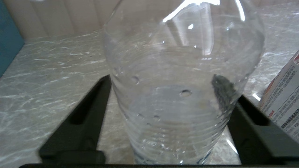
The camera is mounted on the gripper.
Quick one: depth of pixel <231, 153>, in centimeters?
The camera is 16.8cm from pixel <231, 153>.
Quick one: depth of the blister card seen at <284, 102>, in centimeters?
The camera is 17.4cm from the blister card seen at <284, 102>.
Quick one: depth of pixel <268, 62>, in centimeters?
The camera is 30.5cm from pixel <268, 62>.
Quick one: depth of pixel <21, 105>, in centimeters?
The camera is 24.2cm from pixel <21, 105>.
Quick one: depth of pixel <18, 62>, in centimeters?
The camera is 35.4cm from pixel <18, 62>.
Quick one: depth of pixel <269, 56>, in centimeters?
The camera is 32.2cm from pixel <269, 56>.
